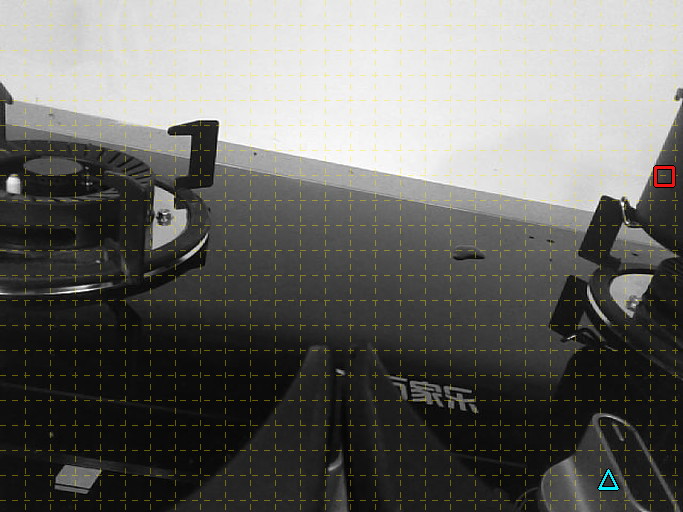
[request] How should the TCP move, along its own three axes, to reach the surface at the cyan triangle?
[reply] Right by 8.9 centimetres, down by 6.6 centimetres, forward by 3.8 centimetres
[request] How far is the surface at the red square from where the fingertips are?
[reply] 28.0 centimetres
